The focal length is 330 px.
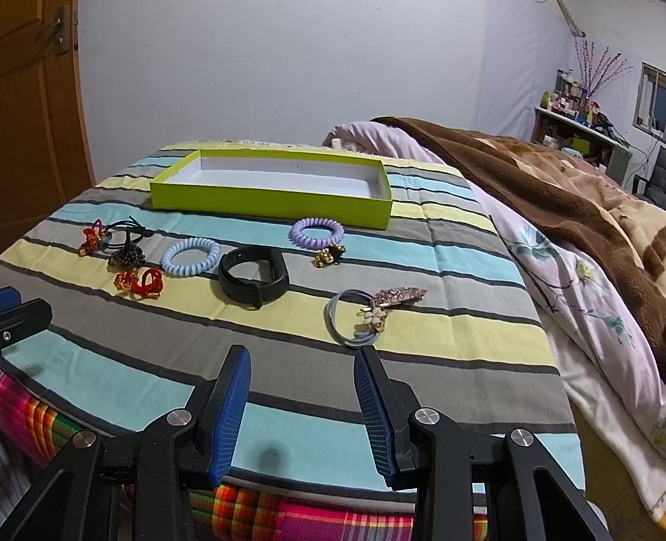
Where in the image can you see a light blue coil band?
[190, 257]

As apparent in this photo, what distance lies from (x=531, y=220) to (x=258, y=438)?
620 millimetres

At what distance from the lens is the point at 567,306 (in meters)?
0.39

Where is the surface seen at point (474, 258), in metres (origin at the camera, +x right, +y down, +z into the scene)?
(0.145, -0.012, 0.312)

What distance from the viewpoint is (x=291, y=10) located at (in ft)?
3.50

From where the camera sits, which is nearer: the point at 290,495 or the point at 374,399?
the point at 374,399

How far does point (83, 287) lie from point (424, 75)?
1.76m

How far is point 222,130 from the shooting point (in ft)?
4.24

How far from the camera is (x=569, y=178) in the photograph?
2.850 feet

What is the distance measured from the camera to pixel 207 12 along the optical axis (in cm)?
94.9

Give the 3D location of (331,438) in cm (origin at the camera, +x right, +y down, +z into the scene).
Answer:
(0.1, 8.7, 15.5)

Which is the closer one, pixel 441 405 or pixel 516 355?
pixel 441 405

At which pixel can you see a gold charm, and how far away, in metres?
(329, 255), 0.284 metres

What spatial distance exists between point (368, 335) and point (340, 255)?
93 millimetres

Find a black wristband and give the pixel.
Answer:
[253, 275]

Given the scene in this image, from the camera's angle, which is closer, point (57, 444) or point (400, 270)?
point (57, 444)

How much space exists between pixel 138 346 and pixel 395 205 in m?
0.33

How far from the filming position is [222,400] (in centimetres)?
8.2

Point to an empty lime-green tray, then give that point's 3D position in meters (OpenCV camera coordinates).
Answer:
(270, 201), at (-0.064, -0.072, 0.332)

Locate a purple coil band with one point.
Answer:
[316,231]

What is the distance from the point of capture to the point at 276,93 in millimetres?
1280

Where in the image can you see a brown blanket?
(621, 214)

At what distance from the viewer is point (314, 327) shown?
0.22 meters
